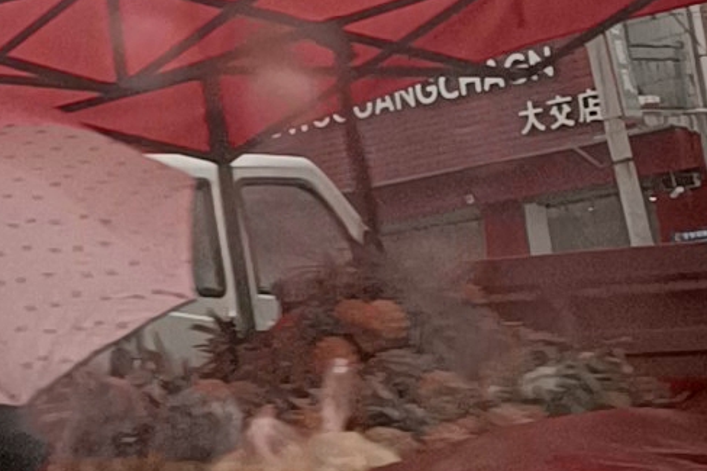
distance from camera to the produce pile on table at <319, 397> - 14.5 feet
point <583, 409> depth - 13.6 feet
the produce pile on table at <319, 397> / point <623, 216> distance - 2.3 feet
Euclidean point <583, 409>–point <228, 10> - 3.1 feet
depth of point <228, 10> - 14.4 feet
